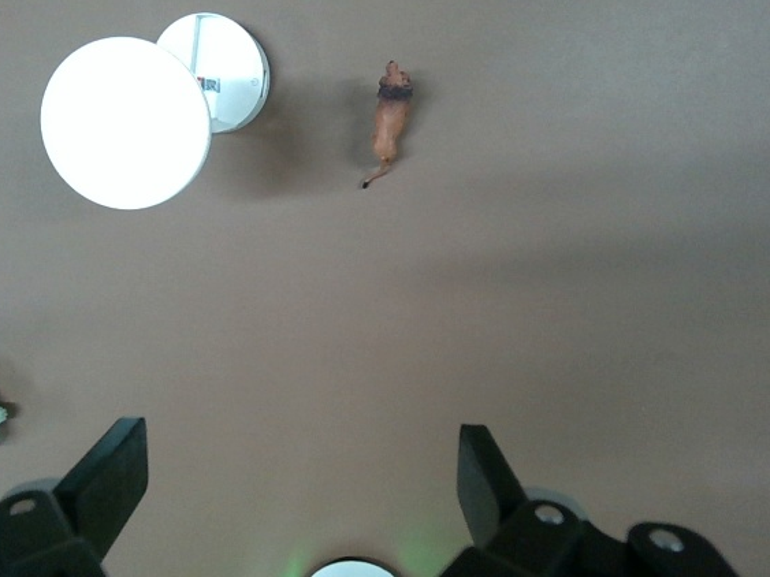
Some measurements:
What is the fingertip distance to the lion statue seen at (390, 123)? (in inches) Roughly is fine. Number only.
16
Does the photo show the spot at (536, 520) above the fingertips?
no
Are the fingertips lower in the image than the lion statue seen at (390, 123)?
yes
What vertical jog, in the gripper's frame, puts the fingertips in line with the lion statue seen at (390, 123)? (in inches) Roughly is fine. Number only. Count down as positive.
-6
